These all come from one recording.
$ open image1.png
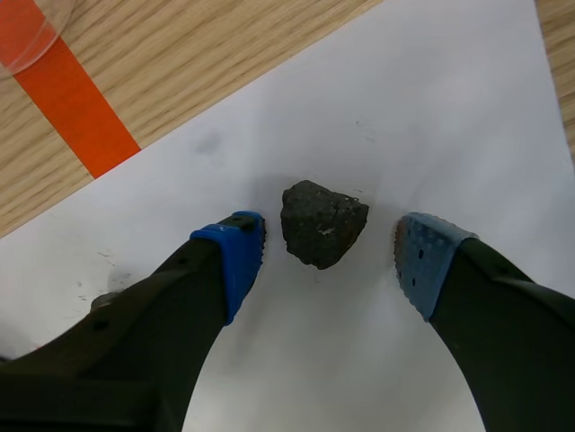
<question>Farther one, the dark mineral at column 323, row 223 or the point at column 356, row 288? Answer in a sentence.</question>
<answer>The point at column 356, row 288 is the farther one.</answer>
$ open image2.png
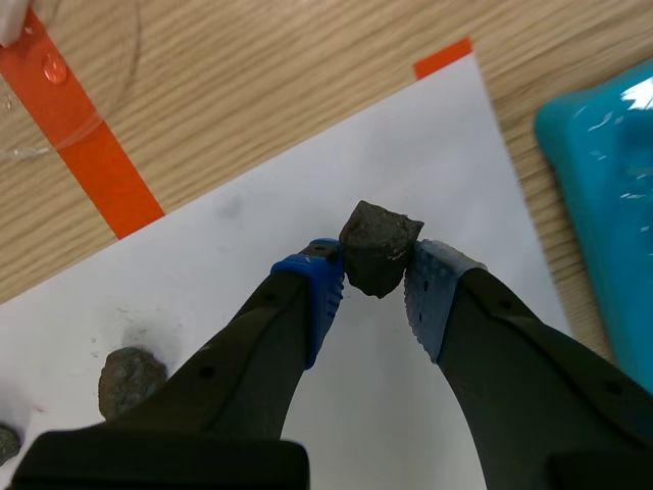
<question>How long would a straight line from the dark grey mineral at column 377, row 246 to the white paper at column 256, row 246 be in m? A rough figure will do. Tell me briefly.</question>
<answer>About 0.04 m.</answer>
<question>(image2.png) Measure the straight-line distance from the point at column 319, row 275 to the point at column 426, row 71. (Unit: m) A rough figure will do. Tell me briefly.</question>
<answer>Just about 0.07 m.</answer>
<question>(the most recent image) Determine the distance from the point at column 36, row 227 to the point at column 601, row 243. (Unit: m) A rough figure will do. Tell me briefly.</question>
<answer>Around 0.19 m, point to point.</answer>
